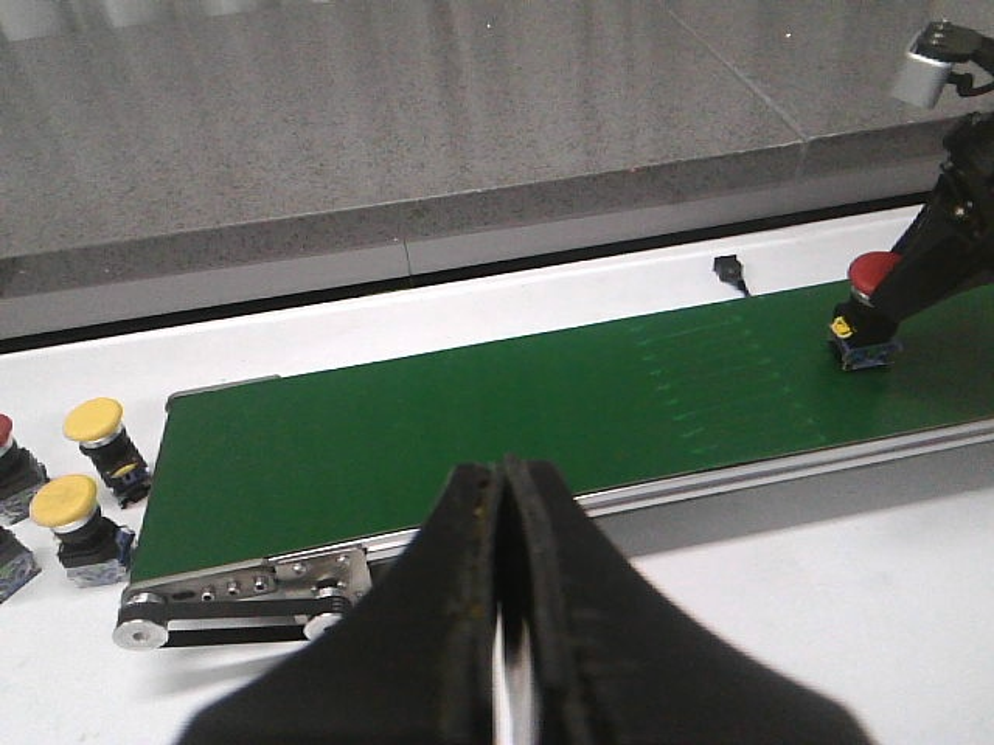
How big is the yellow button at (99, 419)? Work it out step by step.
Actual size ≈ 3.7 cm
Edges: (66, 419), (120, 419)
Size in pixels = 120 − 66 = 54 px
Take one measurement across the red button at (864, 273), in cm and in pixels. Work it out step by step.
Actual size ≈ 2.8 cm
Edges: (854, 286), (883, 252)
Size in pixels = √((883 − 854)² + (286 − 252)²) = 45 px
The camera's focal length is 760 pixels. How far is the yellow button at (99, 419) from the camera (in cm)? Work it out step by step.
Depth = focal length × actual size / size in pixels = 760 × 3.7 / 54 = 52.1 cm
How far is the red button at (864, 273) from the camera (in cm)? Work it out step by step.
Depth = focal length × actual size / size in pixels = 760 × 2.8 / 45 = 47.3 cm
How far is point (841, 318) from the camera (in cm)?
48.2
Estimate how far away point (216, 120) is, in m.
0.823
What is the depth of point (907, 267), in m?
0.419
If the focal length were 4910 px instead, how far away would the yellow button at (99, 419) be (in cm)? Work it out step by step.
Depth = focal length × actual size / size in pixels = 4910 × 3.7 / 54 = 336.4 cm
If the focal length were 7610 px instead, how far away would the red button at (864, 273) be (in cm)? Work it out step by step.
Depth = focal length × actual size / size in pixels = 7610 × 2.8 / 45 = 473.5 cm
